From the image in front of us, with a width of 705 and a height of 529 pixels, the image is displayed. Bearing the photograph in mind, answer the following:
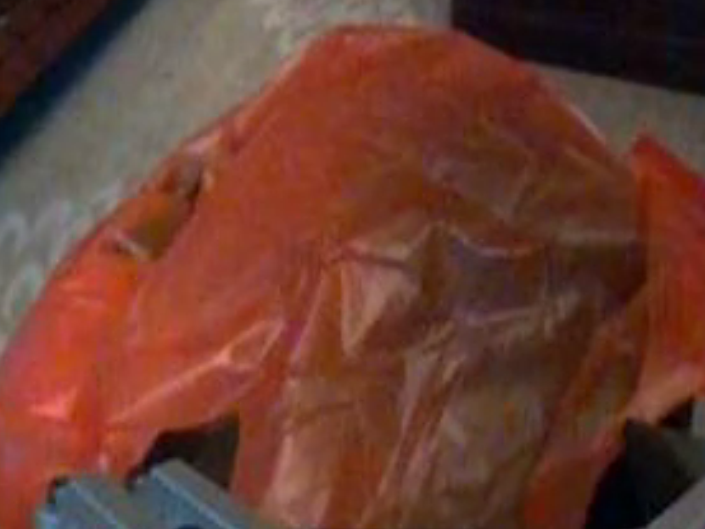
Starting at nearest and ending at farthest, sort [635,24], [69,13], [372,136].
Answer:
1. [372,136]
2. [635,24]
3. [69,13]

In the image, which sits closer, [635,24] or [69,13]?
[635,24]

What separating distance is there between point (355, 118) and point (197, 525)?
0.196 metres

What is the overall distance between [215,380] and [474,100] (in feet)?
0.431

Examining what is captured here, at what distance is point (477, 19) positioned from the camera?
0.790 meters

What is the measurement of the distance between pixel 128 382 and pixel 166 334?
1.6 centimetres

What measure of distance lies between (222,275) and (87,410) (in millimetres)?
52

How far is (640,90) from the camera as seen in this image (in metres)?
0.728

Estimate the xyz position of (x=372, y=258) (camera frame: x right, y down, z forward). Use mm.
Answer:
(7, -2, 282)

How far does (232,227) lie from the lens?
0.965 ft

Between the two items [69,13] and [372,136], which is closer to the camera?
[372,136]

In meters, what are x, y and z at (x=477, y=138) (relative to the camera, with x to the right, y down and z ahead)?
(0.048, -0.036, 0.312)

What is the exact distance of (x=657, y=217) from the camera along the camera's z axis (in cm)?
28.5

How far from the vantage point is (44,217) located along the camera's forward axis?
2.652 ft

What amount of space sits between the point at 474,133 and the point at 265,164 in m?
0.079

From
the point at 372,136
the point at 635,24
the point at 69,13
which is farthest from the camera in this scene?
the point at 69,13

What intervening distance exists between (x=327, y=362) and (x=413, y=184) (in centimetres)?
6.0

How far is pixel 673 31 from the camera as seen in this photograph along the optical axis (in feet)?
2.284

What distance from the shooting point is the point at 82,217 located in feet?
2.616

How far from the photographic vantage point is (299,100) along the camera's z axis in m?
0.331

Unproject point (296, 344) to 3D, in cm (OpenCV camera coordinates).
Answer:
(-1.8, 1.9, 27.4)

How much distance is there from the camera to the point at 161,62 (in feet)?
3.043
